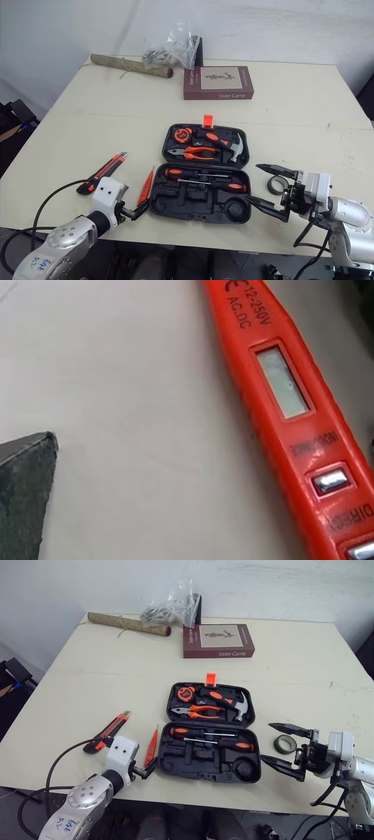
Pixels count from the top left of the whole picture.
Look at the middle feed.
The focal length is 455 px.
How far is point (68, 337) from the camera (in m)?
0.117
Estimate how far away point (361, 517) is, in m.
0.084
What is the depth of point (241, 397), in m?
0.100
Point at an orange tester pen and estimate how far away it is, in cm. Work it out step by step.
Location: (287, 387)
Edges: (241, 396), (312, 361)
Apparent size = √((312 − 241)² + (396 − 361)²) = 79 px
Actual size ≈ 1.7 cm
Depth = focal length × actual size ÷ apparent size = 455 × 1.7 ÷ 79 = 9.8 cm
